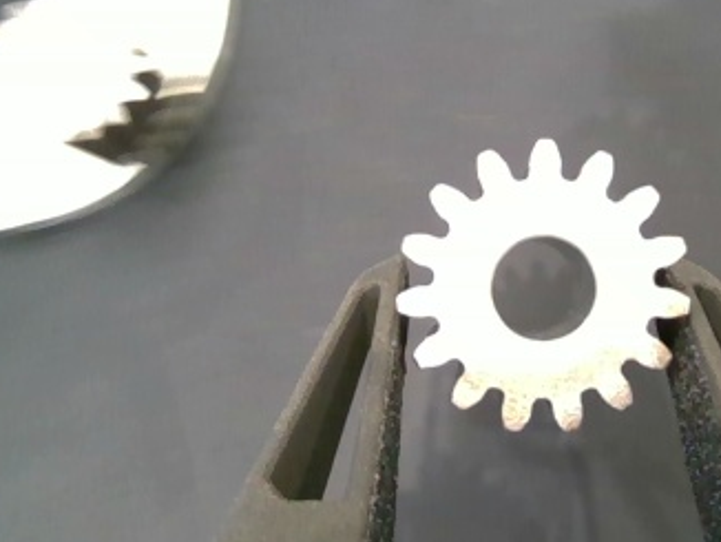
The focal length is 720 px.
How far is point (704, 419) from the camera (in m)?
0.096
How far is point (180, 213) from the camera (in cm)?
21.5
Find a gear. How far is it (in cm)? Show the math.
Pixel: (545, 366)
Endpoints: (444, 186), (623, 364)
Size in pixels = sqrt((623 - 444)**2 + (364 - 186)**2) = 252 px
Physical size ~ 3.6 cm
Distance from the camera = focal length * physical size / size in pixels = 720 * 3.6 / 252 = 10.3 cm
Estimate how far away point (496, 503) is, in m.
0.195
